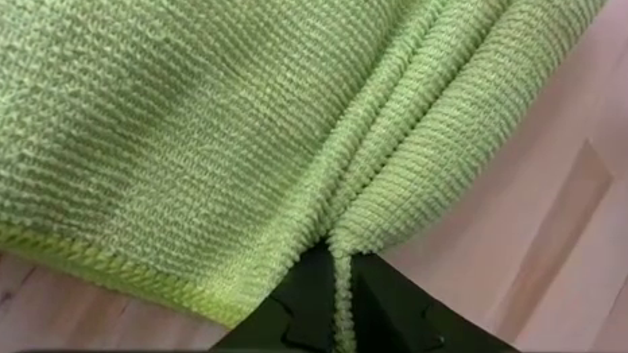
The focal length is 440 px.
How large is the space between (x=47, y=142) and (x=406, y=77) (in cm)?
8.0

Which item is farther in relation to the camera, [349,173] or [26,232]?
[349,173]

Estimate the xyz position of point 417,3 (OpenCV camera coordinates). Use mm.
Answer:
(26, -44, 112)

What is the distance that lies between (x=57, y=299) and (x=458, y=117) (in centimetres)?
9.9

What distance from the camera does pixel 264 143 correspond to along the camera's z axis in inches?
3.96

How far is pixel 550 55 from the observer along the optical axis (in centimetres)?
10.9

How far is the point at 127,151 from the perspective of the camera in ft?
0.29

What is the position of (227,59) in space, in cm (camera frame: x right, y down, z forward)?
(-1.9, -2.5, 9.4)

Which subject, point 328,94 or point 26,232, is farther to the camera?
point 328,94

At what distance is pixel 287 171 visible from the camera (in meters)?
0.10

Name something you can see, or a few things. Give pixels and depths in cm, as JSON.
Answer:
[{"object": "lime green towel", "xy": [208, 92], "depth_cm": 9.3}]

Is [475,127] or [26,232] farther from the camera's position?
[475,127]

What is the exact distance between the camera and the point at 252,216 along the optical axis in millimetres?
102

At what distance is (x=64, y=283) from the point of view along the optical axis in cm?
9.2

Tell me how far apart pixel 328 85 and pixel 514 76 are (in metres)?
0.04

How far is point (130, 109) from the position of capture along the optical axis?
8.6 cm

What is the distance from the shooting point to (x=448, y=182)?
103mm

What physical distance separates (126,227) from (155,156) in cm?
1.6
